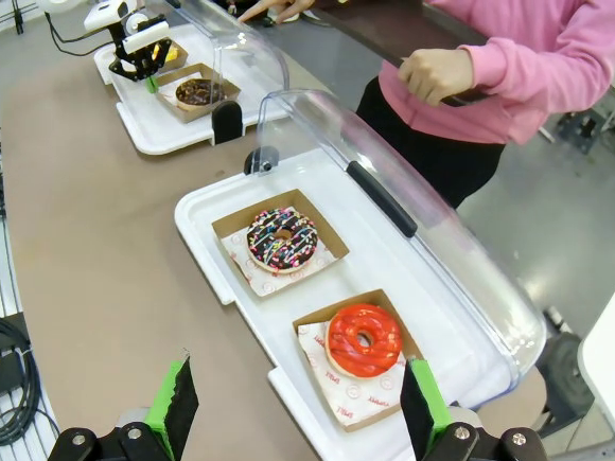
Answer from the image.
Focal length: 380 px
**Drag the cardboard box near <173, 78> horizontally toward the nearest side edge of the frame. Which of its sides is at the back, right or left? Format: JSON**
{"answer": "right"}

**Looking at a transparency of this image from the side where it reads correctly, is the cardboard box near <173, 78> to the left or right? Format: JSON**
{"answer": "left"}

